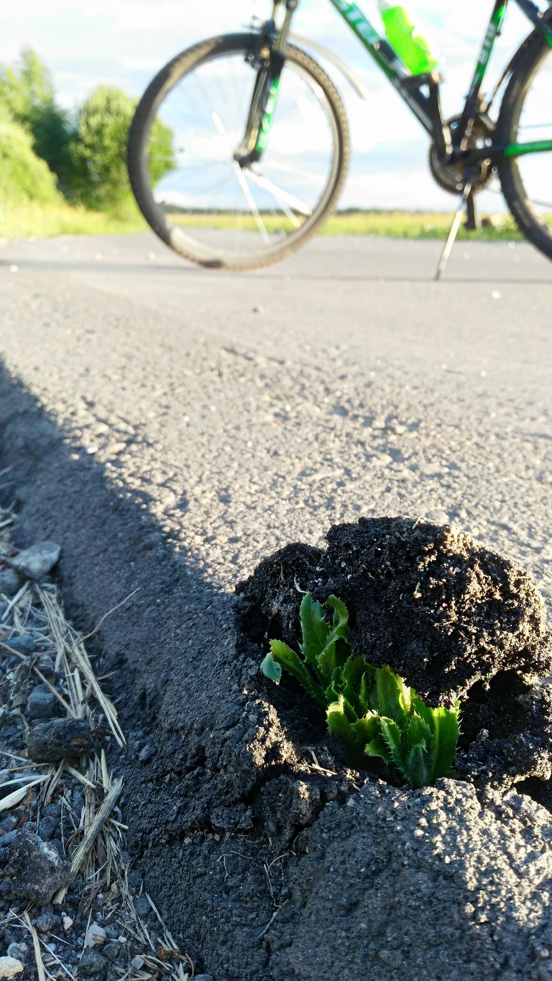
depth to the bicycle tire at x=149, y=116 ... 3.07 m
